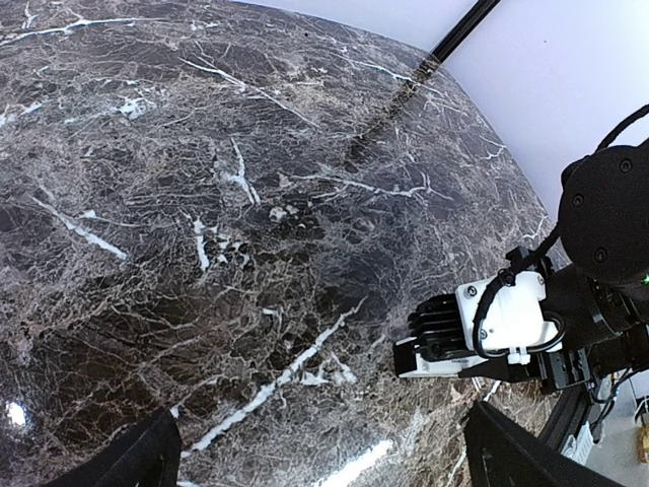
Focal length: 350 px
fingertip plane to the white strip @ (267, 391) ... 8.9 cm.
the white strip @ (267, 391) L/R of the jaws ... Left.
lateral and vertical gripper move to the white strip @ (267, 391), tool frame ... Left 3.4 cm; down 8.2 cm.
